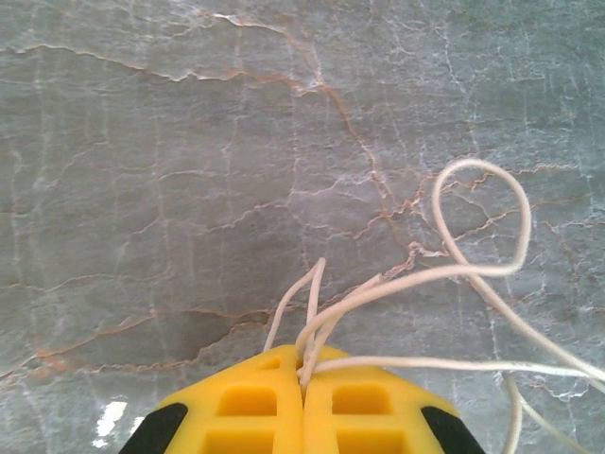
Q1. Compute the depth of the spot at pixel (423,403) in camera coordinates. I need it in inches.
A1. roughly 2.6 inches

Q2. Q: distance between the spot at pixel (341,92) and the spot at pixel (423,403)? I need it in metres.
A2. roughly 0.099 metres

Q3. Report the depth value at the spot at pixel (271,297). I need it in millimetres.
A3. roughly 123 millimetres

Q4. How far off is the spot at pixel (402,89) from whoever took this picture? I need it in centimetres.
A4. roughly 12.8 centimetres

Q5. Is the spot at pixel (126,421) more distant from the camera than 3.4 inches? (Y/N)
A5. Y

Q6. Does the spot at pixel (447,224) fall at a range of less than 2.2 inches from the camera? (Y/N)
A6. N

